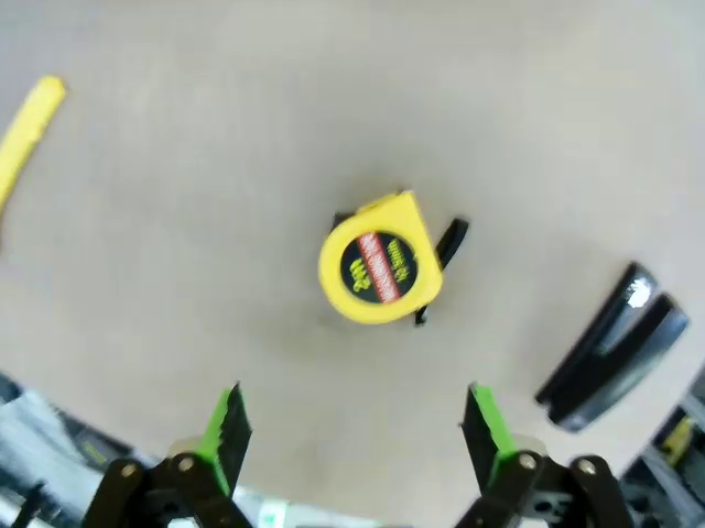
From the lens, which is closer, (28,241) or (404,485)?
(28,241)

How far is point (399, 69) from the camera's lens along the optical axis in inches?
7.09

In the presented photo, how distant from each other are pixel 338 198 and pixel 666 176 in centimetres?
21.6

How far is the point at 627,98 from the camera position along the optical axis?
0.183 meters

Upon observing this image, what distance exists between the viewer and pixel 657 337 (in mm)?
185

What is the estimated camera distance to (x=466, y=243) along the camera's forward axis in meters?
0.214

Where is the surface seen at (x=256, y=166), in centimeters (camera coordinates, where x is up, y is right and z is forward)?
(5.5, -5.0, 19.6)

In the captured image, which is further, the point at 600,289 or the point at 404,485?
the point at 404,485

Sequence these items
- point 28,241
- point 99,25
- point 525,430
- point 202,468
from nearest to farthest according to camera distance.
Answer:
point 202,468, point 99,25, point 28,241, point 525,430

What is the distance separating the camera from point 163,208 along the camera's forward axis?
202mm

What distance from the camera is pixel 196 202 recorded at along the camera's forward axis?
20.2 centimetres

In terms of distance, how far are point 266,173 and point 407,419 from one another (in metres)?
0.182

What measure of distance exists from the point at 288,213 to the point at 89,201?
12.2 cm

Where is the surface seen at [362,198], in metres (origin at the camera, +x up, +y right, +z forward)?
(0.039, 0.005, 0.204)

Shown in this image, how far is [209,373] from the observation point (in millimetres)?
241

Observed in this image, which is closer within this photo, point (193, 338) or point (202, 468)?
point (202, 468)

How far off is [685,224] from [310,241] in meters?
0.260

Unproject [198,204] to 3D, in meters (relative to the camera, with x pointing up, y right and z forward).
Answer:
(0.038, -0.083, 0.202)

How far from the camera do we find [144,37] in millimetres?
167

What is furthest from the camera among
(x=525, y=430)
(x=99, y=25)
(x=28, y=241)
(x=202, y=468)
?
(x=525, y=430)

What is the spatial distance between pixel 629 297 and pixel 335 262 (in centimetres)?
19.3

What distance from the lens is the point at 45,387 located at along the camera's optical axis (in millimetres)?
247

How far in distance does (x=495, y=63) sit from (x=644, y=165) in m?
0.119
